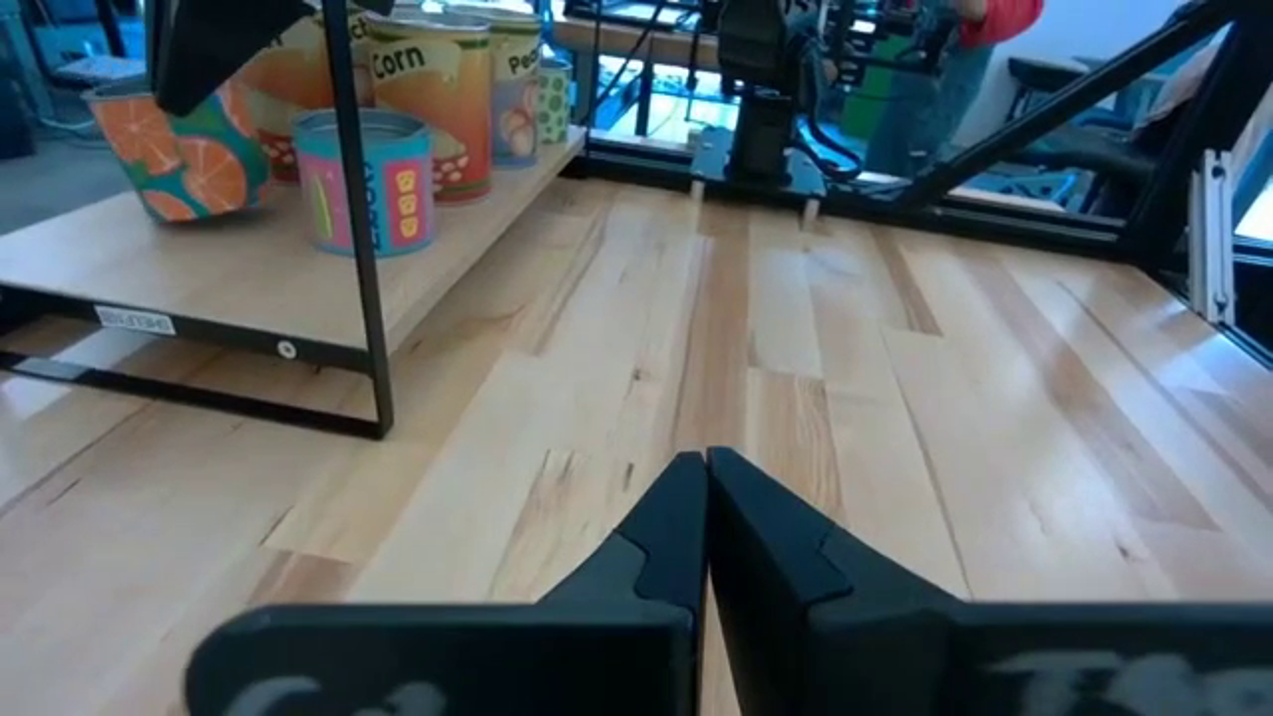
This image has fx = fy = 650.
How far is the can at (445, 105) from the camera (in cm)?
35.4
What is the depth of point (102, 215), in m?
0.321
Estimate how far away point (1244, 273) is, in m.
0.565
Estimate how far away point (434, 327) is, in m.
0.355
